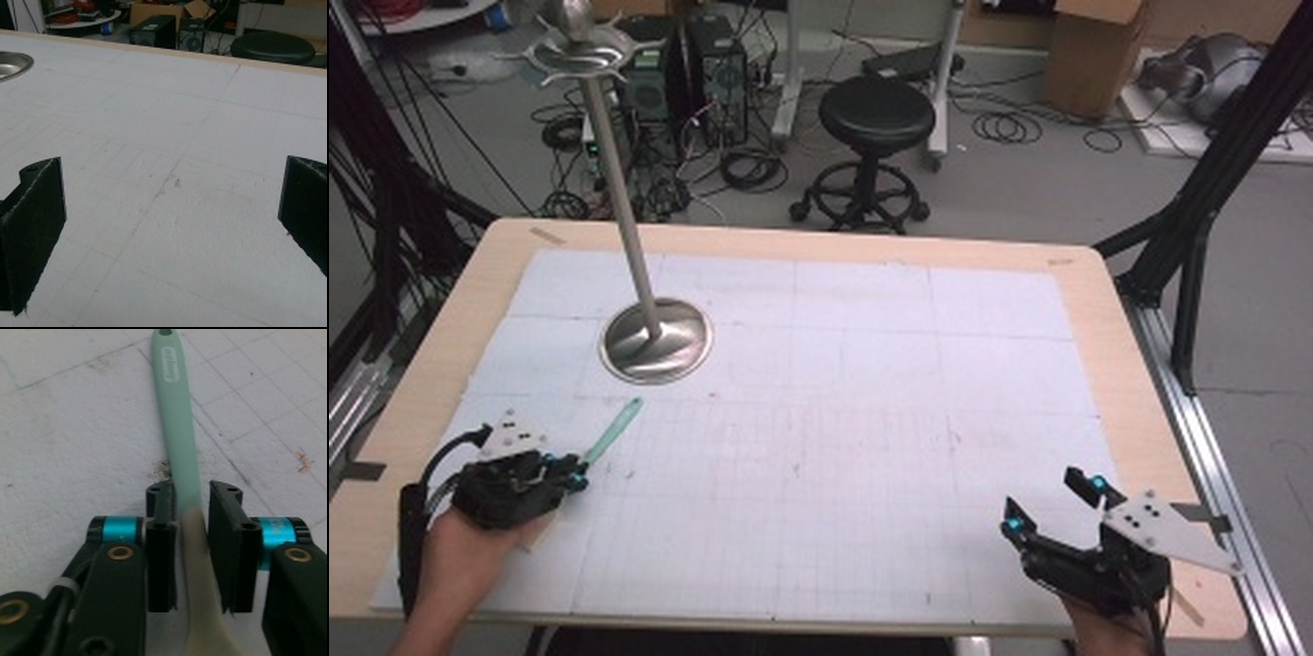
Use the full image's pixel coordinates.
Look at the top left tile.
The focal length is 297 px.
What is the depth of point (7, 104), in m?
0.385
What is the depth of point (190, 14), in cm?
260.2
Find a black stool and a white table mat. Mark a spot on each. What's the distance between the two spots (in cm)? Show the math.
Black stool: pixel (271, 45), depth ≈ 114.6 cm
White table mat: pixel (234, 136), depth ≈ 30.9 cm
Difference in the image plane ≈ 59.4 cm
Depth difference = 114.6 - 30.9 = 83.7 cm
Distance = √(difference in the image plane² + depth difference²) = √(59.4² + 83.7²) = 102.6 cm
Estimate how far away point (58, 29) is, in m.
2.964
